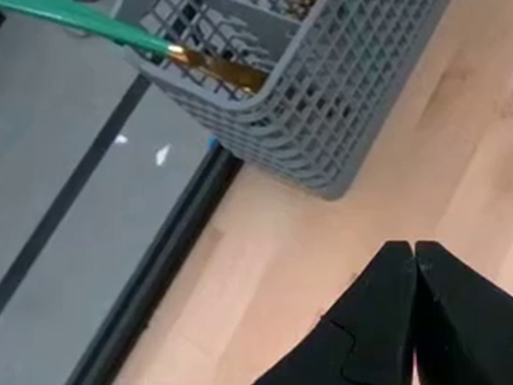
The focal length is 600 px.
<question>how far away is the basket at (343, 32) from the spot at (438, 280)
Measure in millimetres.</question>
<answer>272 mm.</answer>
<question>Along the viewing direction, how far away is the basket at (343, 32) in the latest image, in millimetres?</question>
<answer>338 mm.</answer>
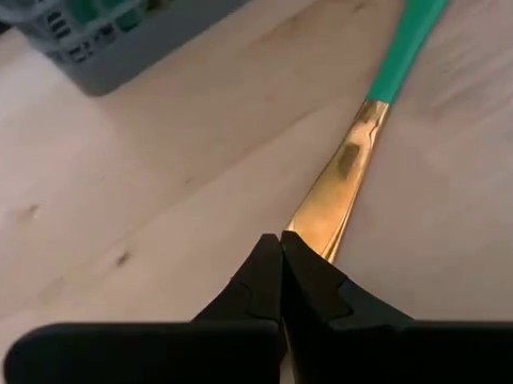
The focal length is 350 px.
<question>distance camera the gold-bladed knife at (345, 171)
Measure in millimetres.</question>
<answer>110 mm.</answer>
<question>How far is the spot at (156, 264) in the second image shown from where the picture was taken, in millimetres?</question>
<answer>111 mm.</answer>
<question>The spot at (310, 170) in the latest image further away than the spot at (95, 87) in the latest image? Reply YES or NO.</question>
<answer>NO.</answer>
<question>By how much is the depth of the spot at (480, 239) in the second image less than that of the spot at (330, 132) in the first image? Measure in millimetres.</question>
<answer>274 mm.</answer>
